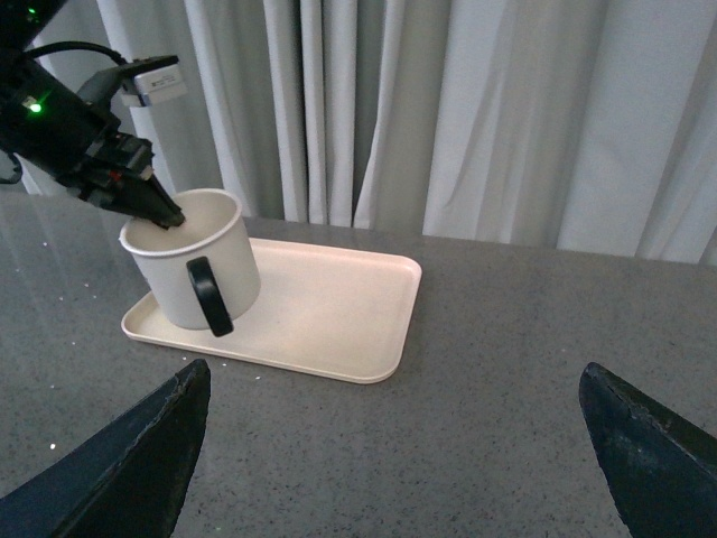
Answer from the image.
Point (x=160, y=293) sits 37.7 cm from the camera.
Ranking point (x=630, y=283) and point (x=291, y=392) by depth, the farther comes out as point (x=630, y=283).
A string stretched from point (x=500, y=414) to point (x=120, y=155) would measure 37.0 cm.
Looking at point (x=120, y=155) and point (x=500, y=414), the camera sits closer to point (x=120, y=155).
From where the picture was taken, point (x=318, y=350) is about 45.9 cm away.
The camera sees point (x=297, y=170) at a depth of 66.5 cm.
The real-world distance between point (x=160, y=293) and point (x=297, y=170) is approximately 34.3 cm.
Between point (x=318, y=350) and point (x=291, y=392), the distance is 6.1 cm.
